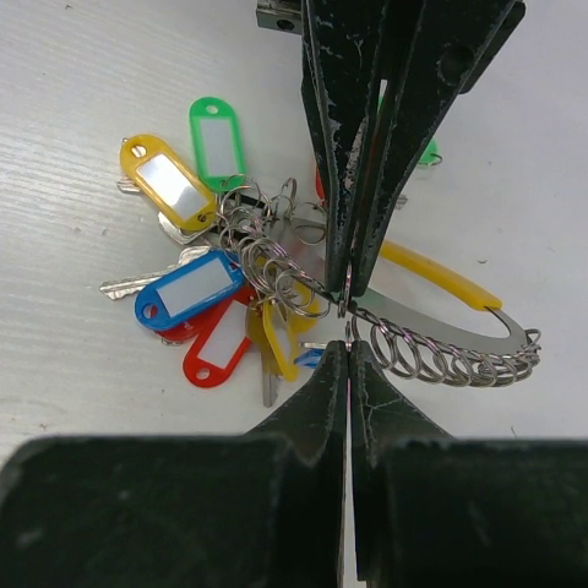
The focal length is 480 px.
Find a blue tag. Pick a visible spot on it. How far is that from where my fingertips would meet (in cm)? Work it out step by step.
Where the fingertips would meet: pixel (350, 349), depth: about 14.9 cm
Blue tag: pixel (211, 278), depth: about 20.2 cm
Ahead = object depth - fingertip depth = 20.2 - 14.9 = 5.3 cm
Right of the fingertips: about -5.9 cm
Down from the fingertips: about -2.4 cm
Distance = sqrt(ahead^2 + right^2 + down^2) = sqrt(5.3^2 + (-5.9)^2 + (-2.4)^2) = 8.3 cm
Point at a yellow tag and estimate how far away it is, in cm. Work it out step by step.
Pixel: (151, 164)
Edge pixels: (127, 139), (208, 225)
Size in pixels = sqrt((208 - 127)^2 + (225 - 139)^2) = 118 px
Real size: about 5.0 cm
Distance = focal length * real size / size in pixels = 480 * 5.0 / 118 = 20.3 cm
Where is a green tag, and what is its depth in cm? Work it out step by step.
Pixel: (213, 119)
Edge pixels: (209, 96), (224, 189)
Size in pixels = sqrt((224 - 209)^2 + (189 - 96)^2) = 94 px
Real size: about 4.6 cm
Distance = focal length * real size / size in pixels = 480 * 4.6 / 94 = 23.5 cm
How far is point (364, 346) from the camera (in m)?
0.136
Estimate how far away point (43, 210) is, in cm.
19.2
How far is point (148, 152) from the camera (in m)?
0.209
